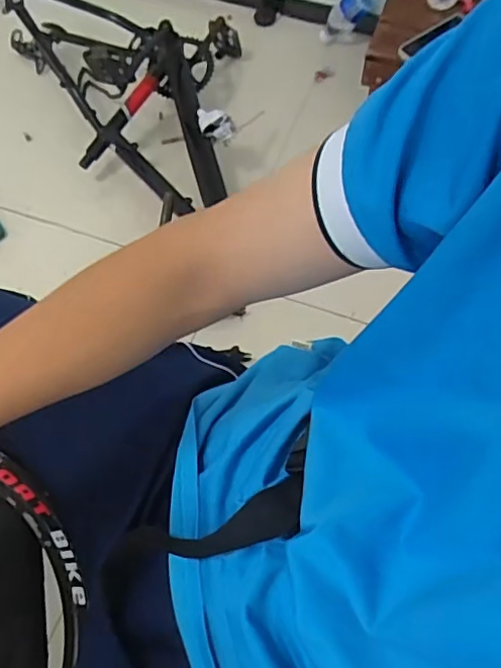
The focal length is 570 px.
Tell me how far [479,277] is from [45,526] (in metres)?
0.464

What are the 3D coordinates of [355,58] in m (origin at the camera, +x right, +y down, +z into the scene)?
(0.257, -0.658, 1.497)

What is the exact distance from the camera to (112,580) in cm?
43.4

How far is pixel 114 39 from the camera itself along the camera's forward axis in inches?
54.77

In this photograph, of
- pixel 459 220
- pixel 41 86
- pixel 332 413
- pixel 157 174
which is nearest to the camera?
pixel 459 220

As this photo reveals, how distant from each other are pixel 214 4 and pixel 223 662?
168.2cm

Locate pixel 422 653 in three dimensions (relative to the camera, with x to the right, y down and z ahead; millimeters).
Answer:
(88, 163, 271)

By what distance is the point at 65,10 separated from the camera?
1.334 meters

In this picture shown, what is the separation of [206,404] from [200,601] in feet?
0.563

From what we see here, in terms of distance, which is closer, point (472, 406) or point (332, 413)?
point (472, 406)

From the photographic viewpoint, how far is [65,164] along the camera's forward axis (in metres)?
1.337

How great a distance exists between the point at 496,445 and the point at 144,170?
1.130 m

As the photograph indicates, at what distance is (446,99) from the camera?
0.830 ft

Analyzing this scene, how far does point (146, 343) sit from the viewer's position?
14.93 inches

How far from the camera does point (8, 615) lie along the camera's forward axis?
513 mm

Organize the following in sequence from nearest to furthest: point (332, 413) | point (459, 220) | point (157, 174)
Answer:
point (459, 220) < point (332, 413) < point (157, 174)

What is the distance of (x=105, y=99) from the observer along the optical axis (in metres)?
1.456

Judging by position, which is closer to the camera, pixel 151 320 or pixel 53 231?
pixel 151 320

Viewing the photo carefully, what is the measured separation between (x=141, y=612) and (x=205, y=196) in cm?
107.2

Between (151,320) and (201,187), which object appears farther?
(201,187)

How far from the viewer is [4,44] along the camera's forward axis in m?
1.504

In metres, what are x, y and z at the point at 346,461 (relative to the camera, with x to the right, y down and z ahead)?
(0.059, 0.079, 0.338)

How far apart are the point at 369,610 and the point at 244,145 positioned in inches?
48.04
